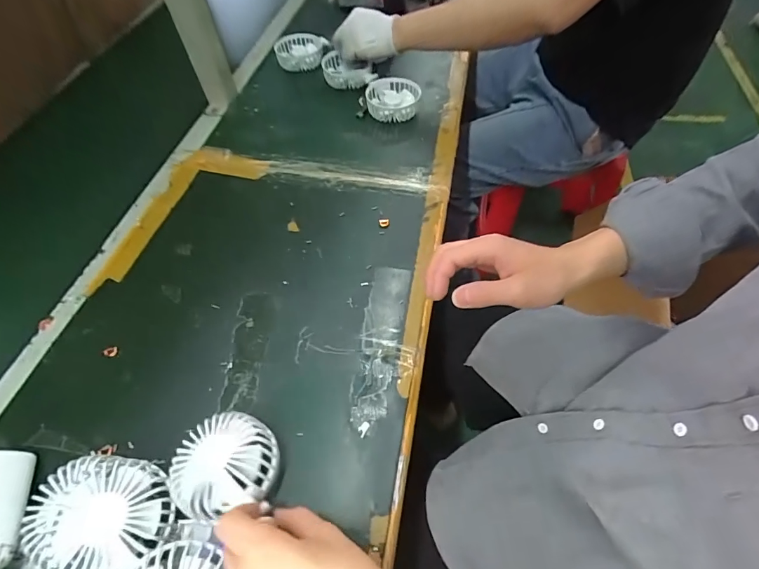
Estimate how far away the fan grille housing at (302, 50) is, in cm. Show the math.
Endpoints: (273, 45), (330, 45)
True size: about 11.3 cm
Size in pixels = 330 - 273 = 57 px
Focal length: about 410 px
Distance from the camera = focal length * true size / size in pixels = 410 * 11.3 / 57 = 81.3 cm
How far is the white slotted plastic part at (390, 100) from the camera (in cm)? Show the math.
Endpoints: (364, 96), (421, 96)
True size: about 9.7 cm
Size in pixels = 421 - 364 = 57 px
Distance from the camera = focal length * true size / size in pixels = 410 * 9.7 / 57 = 69.8 cm
